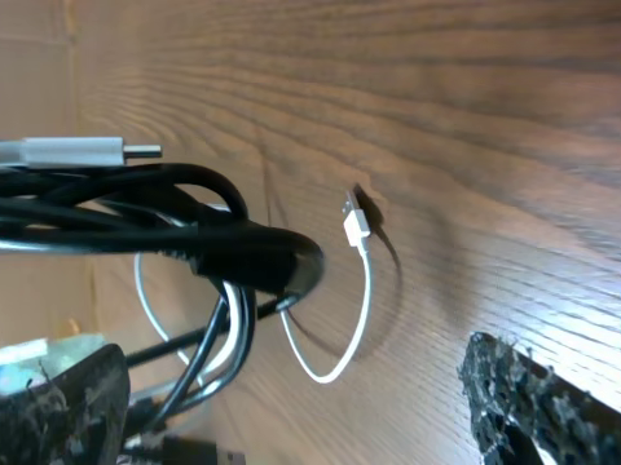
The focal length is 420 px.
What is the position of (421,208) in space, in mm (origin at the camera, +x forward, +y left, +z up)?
(189, -48, 11)

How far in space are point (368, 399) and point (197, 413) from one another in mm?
295

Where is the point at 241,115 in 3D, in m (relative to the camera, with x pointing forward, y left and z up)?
(0.299, 0.050, 0.084)

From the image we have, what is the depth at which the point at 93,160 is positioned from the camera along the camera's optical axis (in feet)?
0.33

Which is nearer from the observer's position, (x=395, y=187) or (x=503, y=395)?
(x=503, y=395)

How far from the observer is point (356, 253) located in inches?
8.85

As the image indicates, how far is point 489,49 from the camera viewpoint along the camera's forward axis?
156mm

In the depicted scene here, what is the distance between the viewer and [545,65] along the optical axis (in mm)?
142

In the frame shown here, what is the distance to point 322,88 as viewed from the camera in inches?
8.99

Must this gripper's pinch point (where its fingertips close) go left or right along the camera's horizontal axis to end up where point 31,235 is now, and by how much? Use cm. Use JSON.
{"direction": "left", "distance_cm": 5.8}

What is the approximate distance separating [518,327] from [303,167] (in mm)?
142

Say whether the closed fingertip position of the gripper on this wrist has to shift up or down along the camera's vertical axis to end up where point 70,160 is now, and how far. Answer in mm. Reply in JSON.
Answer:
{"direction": "up", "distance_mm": 52}

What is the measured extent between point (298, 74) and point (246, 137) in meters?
0.07

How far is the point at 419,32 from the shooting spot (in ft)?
0.58

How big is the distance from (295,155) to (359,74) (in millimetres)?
66

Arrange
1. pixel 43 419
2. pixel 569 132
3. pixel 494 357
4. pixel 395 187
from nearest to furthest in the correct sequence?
1. pixel 43 419
2. pixel 494 357
3. pixel 569 132
4. pixel 395 187

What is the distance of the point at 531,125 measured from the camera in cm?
14.8

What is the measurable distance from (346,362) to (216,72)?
9.18 inches

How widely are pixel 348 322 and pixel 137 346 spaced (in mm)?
512

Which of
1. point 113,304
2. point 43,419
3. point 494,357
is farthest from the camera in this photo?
point 113,304

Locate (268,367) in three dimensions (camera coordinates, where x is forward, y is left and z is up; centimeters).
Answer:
(31.5, 3.2, -10.2)

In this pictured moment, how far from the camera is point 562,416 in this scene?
0.227 ft

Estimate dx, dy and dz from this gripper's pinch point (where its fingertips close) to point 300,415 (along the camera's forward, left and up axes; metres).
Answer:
(0.193, 0.001, -0.091)

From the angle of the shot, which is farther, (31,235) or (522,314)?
(522,314)

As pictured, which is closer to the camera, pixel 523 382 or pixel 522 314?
pixel 523 382

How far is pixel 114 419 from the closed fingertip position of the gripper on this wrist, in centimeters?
4.0

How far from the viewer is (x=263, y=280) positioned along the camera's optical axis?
11.5 cm
